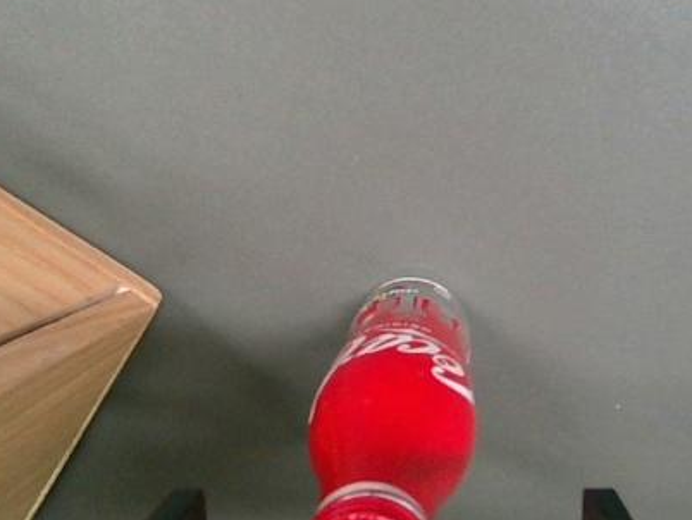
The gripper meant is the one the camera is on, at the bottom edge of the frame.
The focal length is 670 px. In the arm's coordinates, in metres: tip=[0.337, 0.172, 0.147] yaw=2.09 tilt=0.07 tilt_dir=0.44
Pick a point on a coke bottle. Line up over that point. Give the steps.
Coke bottle: pixel (388, 431)
Where the gripper would land: (386, 504)
Gap right in the picture ≈ -0.001 m
Gap up in the picture ≈ 0.004 m
Picture right, in the arm's axes = (cos(yaw), sin(yaw)) = (cos(2.09), sin(2.09)) = (-0.496, 0.868)
Picture up, in the arm's axes = (-sin(yaw), cos(yaw)) = (-0.868, -0.496)
Move = gap right × picture right + gap up × picture up = -0.001 × (-0.496, 0.868) + 0.004 × (-0.868, -0.496) = (-0.003, -0.003) m
Target = tip + move = (0.337, 0.172) + (-0.003, -0.003) = (0.334, 0.169) m
Distance to move = √((-0.003)² + (-0.003)²) = 0.004 m
Lined up to begin with (within 0.02 m)? 0.004 < 0.02, so yes
